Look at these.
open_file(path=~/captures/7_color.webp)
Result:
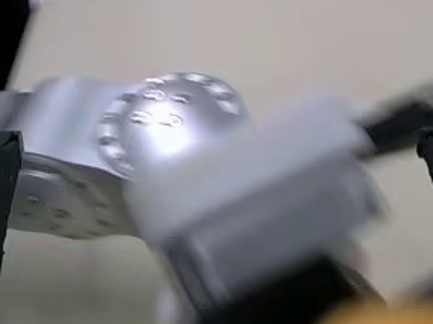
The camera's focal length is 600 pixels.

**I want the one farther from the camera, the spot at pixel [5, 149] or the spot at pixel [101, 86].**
spot at pixel [101, 86]

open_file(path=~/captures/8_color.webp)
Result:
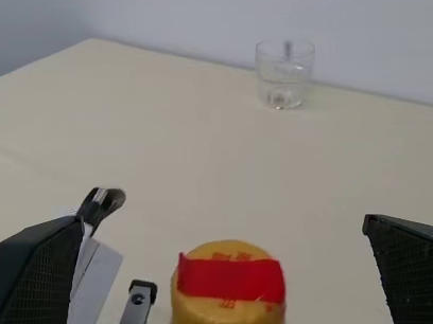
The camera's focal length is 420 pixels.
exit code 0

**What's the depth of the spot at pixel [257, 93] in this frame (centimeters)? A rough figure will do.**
65

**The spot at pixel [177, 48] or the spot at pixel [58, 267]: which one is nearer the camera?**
spot at pixel [58, 267]

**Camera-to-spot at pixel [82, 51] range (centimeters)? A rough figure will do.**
83

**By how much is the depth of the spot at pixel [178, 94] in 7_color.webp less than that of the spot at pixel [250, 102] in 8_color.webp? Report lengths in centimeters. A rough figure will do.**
42

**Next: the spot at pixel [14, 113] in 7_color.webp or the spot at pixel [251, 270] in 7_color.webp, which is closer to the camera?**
spot at pixel [251, 270] in 7_color.webp

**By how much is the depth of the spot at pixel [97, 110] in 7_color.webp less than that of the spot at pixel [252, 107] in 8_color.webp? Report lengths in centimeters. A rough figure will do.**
39

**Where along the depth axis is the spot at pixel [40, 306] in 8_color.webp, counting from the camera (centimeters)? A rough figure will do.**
7

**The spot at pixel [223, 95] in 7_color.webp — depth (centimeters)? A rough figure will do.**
22

